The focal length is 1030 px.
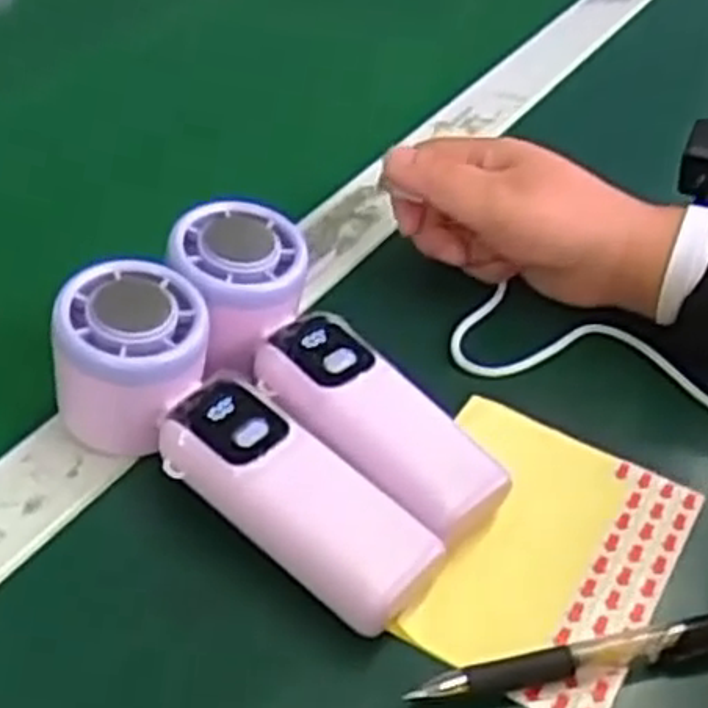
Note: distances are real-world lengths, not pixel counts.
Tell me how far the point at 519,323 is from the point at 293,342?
0.12 m

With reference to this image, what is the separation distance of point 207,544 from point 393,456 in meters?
0.07

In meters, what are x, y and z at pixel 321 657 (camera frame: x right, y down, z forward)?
(-0.011, 0.099, 0.334)

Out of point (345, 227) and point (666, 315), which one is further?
point (345, 227)

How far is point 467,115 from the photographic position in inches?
23.74

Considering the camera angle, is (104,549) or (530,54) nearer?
(104,549)

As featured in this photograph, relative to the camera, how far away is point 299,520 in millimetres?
345

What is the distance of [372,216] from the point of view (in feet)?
1.72

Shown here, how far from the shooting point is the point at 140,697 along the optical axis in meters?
0.32

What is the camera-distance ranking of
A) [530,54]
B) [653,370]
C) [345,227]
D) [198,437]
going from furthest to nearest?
[530,54], [345,227], [653,370], [198,437]

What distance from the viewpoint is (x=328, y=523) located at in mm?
345

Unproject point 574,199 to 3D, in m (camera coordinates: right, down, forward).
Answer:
(0.094, -0.066, 0.444)

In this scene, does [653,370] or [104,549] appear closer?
[104,549]

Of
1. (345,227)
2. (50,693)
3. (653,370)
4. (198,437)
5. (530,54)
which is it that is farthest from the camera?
(530,54)

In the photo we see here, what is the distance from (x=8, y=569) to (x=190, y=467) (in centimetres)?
7.2

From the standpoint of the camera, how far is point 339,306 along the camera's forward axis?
48.3 cm

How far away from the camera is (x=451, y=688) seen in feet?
1.07

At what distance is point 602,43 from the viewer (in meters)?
0.69

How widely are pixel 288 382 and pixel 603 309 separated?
0.17 metres

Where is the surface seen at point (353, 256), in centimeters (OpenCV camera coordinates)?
(-0.1, -4.7, 50.4)

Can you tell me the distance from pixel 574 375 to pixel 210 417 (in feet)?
0.56

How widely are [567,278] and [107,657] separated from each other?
254 millimetres

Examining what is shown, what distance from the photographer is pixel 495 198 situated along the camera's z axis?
435 mm
